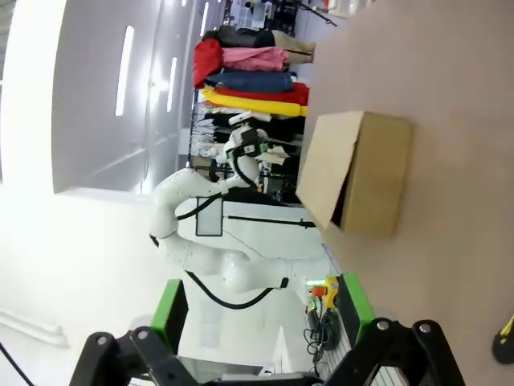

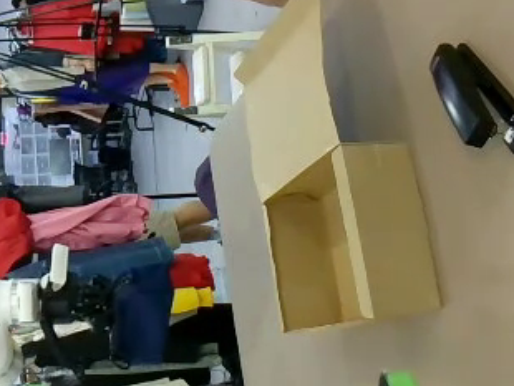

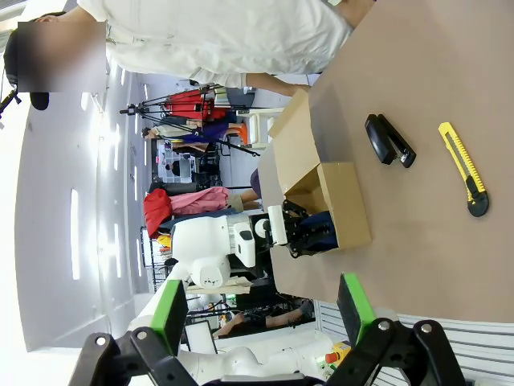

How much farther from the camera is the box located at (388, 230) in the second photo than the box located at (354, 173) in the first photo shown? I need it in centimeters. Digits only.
19.1
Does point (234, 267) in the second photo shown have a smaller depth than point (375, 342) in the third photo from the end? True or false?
False.
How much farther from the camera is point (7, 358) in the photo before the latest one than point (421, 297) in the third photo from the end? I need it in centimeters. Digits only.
58.9
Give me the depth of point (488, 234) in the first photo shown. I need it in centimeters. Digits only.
22.4
